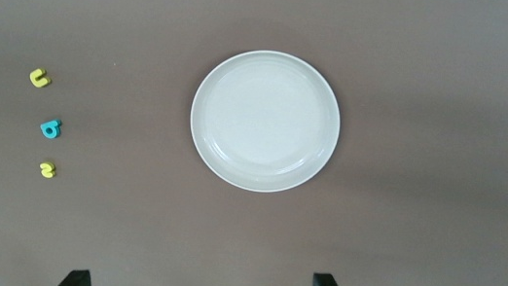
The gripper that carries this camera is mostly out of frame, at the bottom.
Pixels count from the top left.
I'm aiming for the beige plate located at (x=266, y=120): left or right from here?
The beige plate located at (x=266, y=120)? right.

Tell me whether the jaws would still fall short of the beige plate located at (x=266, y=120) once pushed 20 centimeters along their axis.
yes

